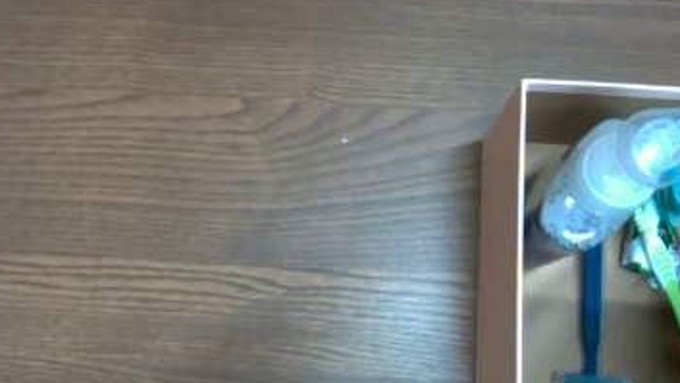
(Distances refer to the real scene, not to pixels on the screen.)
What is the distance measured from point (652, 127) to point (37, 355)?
39.8cm

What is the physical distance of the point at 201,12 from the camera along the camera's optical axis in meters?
0.48

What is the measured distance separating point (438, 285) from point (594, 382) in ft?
0.41

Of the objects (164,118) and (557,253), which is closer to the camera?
(557,253)

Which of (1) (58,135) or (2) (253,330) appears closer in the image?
(2) (253,330)

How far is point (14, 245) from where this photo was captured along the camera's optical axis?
1.441 ft

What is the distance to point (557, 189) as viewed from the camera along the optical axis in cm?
33.7

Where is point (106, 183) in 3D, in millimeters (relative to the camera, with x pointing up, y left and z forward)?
(5, 166, 450)

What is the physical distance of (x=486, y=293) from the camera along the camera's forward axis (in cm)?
40.0

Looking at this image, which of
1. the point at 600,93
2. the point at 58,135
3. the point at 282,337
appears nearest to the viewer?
the point at 600,93

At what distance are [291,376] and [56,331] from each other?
0.539 ft

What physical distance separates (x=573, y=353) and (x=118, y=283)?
31.6 cm

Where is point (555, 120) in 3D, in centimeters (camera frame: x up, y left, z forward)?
(4.6, -14.0, 40.7)

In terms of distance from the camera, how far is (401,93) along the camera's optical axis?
0.46 m

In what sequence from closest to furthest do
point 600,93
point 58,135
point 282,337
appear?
point 600,93 < point 282,337 < point 58,135

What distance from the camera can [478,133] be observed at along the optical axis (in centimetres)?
45.6

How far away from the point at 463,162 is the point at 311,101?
0.390ft

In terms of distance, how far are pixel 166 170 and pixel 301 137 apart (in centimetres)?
9.9

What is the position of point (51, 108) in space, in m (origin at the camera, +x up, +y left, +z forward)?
(0.059, 0.210, 0.464)

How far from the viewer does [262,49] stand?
47.4cm

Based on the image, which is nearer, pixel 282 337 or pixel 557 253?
pixel 557 253

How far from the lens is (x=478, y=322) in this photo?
418 mm

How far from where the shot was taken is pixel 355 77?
46.8cm
